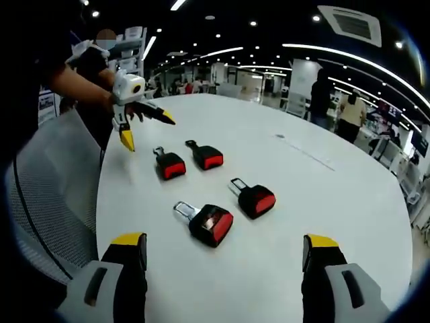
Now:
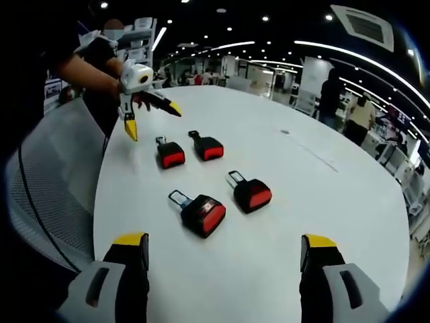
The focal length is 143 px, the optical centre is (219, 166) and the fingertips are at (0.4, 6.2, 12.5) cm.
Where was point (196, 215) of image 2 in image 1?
[205, 225]
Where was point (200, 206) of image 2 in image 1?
[208, 216]
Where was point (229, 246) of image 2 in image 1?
[237, 254]
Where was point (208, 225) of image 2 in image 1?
[218, 234]
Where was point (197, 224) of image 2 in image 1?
[207, 234]
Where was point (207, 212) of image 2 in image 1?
[216, 221]
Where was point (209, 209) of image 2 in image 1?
[217, 218]
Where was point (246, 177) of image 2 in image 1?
[248, 184]
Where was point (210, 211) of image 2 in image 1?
[219, 220]
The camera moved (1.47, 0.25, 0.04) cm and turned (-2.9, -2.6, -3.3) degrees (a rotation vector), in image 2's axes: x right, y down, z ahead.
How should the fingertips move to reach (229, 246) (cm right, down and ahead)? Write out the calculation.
In image 1: (237, 254)
Lens distortion: too large to triangulate
Depth ≈ 16.7 cm
Right of the camera ≈ 1.3 cm
Down from the camera ≈ 10.5 cm
From the fingertips = (right, down, depth) - fingertips = (1.3, 10.5, 16.7) - (0.4, 6.2, 12.5) = (0.9, 4.3, 4.2) cm
Between the fingers? no
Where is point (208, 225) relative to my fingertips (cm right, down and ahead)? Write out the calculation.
In image 1: (218, 234)
Lens distortion: small
With the camera's turn undone = (218, 234) rotated by (2.9, 2.6, 3.3) degrees = (221, 225)
Disparity in x = 221 - 208 = 13 px
Pixels from centre = 221 - 219 = 2 px
Depth = (focal length · move right - pixels from centre · move ahead) / disparity = (143 · 1.47 - 2 · 0.04) / 13 = (210.21 - 0.08) / 13 = 210.13 / 13 = 16.2 cm
Right of the camera ≈ -1.3 cm
Down from the camera ≈ 7.0 cm
From the fingertips = (right, down, depth) - fingertips = (-1.3, 7.0, 16.2) - (0.4, 6.2, 12.5) = (-1.7, 0.8, 3.7) cm
Between the fingers? no
